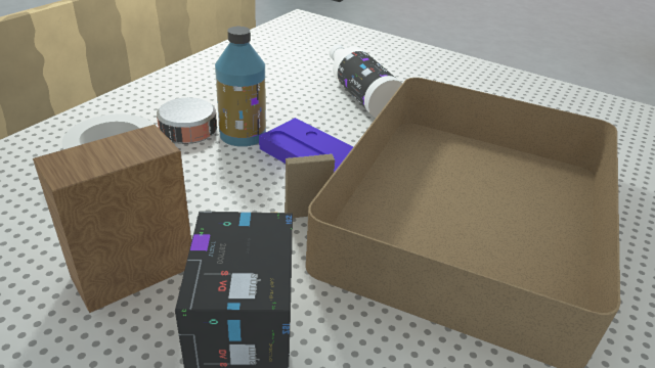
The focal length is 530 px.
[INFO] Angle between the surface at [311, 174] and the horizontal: 90°
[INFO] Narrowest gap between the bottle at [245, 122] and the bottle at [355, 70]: 161 mm
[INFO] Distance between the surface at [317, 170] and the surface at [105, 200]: 239 mm
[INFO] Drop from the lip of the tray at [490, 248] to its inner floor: 79 mm
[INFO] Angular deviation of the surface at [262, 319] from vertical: 0°
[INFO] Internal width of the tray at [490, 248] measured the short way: 293 mm
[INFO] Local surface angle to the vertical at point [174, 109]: 90°
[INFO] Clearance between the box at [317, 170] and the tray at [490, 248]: 9 mm
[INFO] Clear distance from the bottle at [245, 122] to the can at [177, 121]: 5 mm
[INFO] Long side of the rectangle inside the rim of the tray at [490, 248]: 375 mm
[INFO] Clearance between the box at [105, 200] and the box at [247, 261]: 102 mm
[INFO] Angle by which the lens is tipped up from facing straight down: 54°
